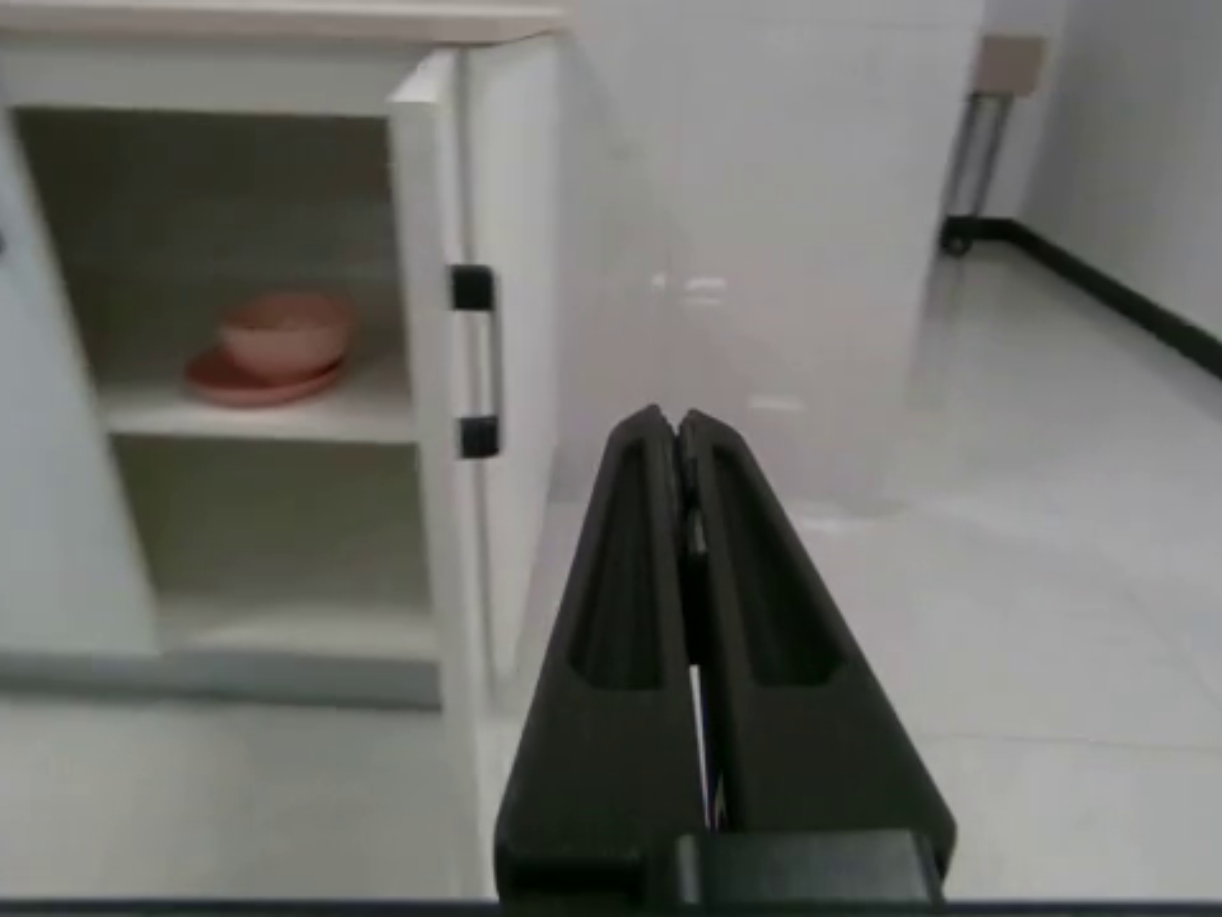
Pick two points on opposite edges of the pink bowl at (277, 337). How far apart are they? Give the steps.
Real size ~ 12.7 cm
Opposite edges: (222, 337), (350, 337)
Apparent size = 350 - 222 = 128 px
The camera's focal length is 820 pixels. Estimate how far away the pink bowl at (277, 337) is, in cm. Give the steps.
Distance from the camera = focal length * real size / apparent size = 820 * 12.7 / 128 = 81.4 cm
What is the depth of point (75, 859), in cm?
83.2
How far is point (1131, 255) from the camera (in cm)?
217.7
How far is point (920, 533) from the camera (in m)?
1.33
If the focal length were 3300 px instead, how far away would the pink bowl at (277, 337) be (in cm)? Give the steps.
Distance from the camera = focal length * real size / apparent size = 3300 * 12.7 / 128 = 327.4 cm
